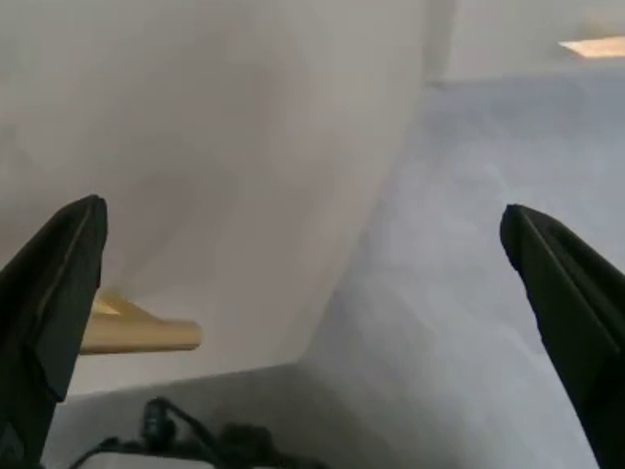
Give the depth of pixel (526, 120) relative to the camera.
78.1 cm
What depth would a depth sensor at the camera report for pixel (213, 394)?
77.6 cm
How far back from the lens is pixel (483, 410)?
71.0 cm
